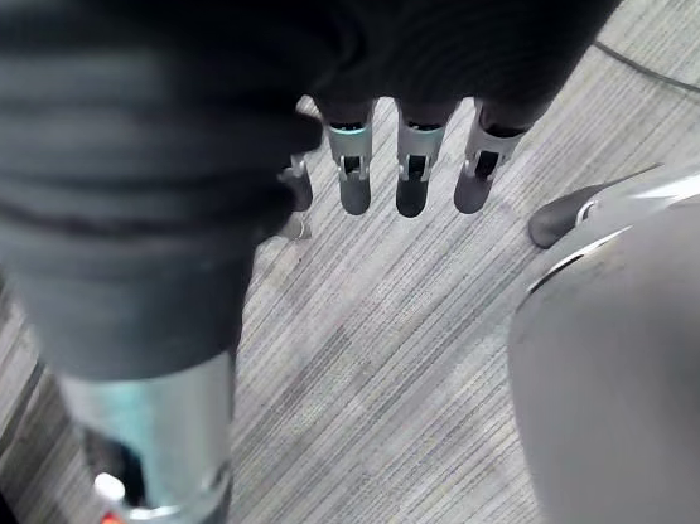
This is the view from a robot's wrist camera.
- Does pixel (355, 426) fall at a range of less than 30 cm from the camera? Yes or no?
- No.
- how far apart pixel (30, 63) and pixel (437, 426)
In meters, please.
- 0.637 m.
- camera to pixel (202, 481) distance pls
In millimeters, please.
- 76 mm.
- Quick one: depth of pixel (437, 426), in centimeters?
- 58.7 cm.
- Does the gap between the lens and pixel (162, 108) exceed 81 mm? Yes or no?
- No.
